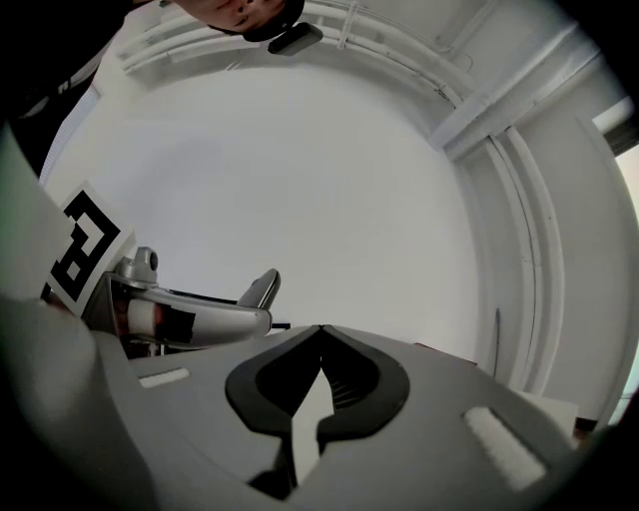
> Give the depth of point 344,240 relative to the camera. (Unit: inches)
21.2in
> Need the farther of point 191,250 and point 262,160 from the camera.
point 262,160
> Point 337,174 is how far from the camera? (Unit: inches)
22.9in
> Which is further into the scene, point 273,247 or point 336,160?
point 336,160
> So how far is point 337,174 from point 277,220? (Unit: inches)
12.5in
